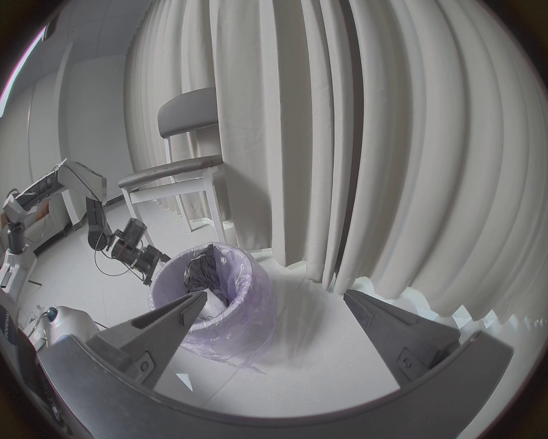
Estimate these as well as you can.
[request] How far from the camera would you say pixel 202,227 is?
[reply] 0.943 metres
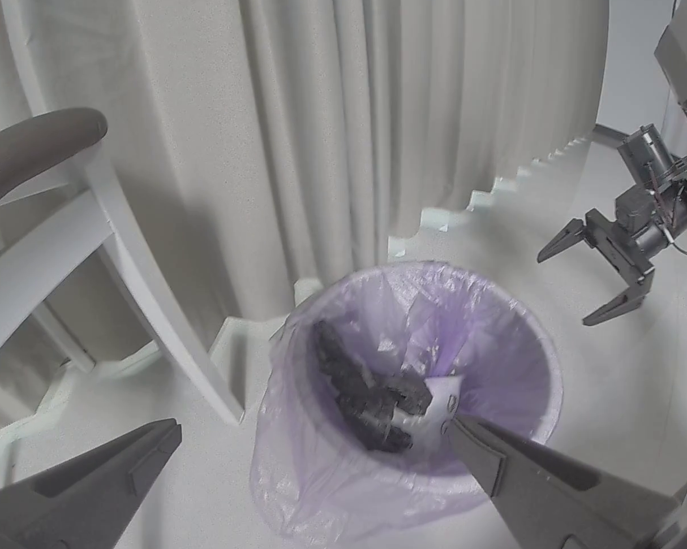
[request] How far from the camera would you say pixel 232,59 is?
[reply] 0.287 metres
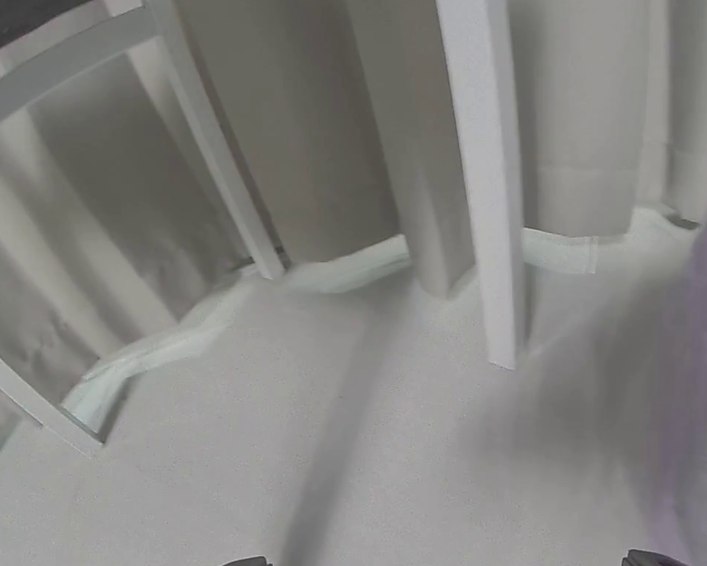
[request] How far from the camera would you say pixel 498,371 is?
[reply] 0.311 metres
